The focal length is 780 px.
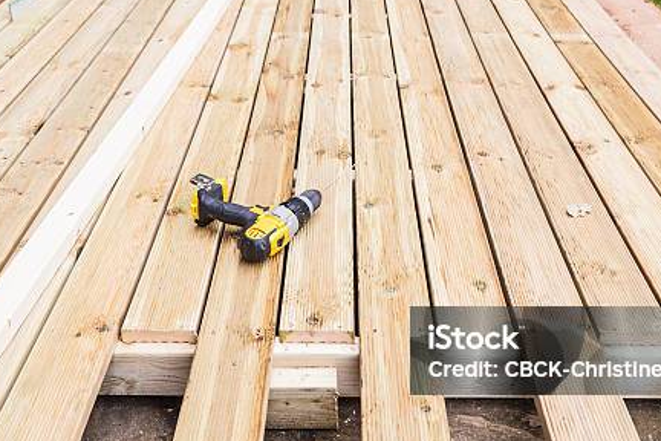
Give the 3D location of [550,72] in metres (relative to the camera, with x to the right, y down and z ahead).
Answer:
(0.81, -0.54, 2.87)

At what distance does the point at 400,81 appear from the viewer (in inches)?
111

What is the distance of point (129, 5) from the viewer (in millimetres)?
3616

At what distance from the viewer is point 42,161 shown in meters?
2.33

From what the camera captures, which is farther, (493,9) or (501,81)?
(493,9)

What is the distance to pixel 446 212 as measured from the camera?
207 centimetres

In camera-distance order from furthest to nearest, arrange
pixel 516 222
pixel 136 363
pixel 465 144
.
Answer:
pixel 465 144 > pixel 516 222 > pixel 136 363

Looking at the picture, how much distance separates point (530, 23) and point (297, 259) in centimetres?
195

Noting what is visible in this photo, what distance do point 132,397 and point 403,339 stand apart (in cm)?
61

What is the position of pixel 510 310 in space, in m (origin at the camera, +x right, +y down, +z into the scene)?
(0.40, 0.20, 1.73)

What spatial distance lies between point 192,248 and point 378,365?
61 cm

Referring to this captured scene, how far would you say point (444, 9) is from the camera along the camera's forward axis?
3504 millimetres

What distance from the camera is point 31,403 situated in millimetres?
1496

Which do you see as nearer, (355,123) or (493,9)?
(355,123)

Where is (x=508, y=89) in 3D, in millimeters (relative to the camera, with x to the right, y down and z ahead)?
(627, -460, 2749)

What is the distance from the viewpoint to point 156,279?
1.82m

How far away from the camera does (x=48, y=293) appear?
5.86 feet

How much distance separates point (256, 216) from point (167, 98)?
100 cm

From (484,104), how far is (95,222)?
4.43ft

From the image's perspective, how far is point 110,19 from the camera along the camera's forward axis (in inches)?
136

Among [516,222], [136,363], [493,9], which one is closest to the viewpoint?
[136,363]

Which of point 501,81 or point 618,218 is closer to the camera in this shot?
point 618,218

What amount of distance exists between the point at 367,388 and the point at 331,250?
0.47m
